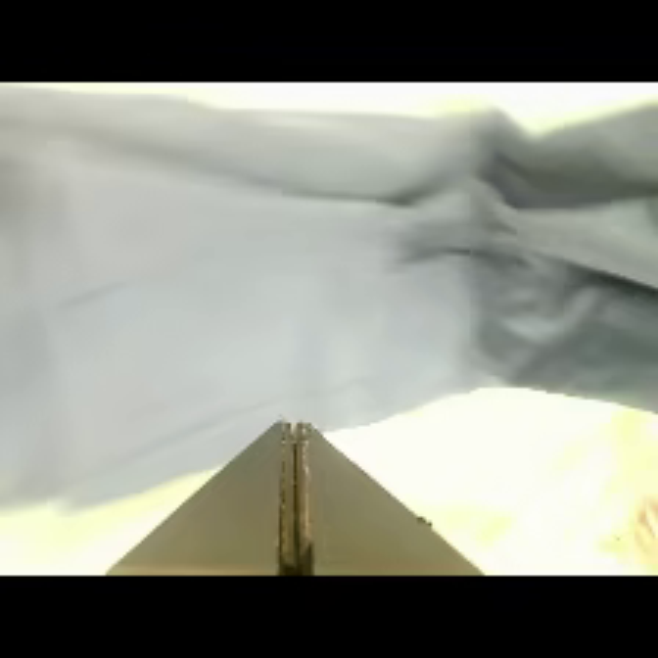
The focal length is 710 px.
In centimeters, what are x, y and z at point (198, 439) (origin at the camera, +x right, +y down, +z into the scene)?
(-5.2, 4.7, 33.8)

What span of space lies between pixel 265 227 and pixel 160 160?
6.0 cm

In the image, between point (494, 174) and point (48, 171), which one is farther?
point (494, 174)

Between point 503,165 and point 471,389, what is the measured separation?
0.134 m

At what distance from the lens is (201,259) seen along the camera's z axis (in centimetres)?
31.9

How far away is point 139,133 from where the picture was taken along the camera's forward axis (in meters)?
0.290

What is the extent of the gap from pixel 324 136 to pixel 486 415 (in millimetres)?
208

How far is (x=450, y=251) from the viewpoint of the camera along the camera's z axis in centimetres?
40.5

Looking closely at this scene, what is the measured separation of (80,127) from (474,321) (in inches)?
9.87

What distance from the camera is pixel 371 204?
0.363 m

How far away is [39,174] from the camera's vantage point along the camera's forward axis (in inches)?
10.74

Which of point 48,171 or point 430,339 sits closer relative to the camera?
point 48,171

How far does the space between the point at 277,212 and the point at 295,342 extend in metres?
0.065

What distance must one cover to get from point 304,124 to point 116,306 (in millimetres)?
122

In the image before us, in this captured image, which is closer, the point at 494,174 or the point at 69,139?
the point at 69,139

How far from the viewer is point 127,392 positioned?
314 mm

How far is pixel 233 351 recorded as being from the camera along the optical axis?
338 mm

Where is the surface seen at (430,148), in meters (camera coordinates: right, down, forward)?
(0.066, -0.102, 0.375)

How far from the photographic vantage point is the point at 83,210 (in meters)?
0.286

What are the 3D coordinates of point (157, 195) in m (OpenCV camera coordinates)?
(-0.064, -0.062, 0.301)

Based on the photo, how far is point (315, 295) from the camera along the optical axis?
356 millimetres
